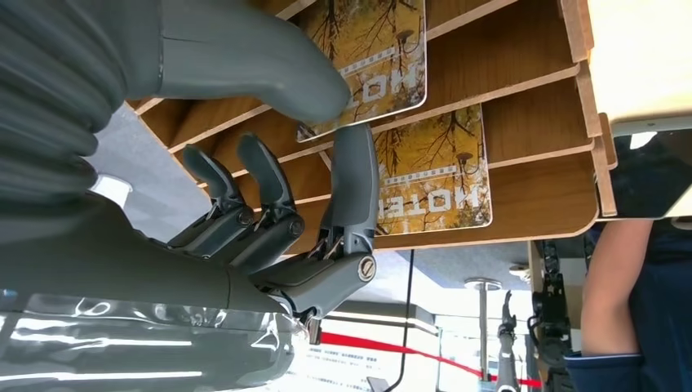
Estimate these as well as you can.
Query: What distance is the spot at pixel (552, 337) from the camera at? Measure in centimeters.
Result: around 151.1 cm
